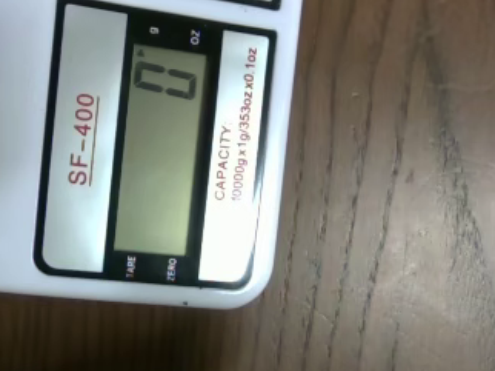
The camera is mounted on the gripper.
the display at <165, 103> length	5.2 centimeters.
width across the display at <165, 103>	1.9 centimeters.
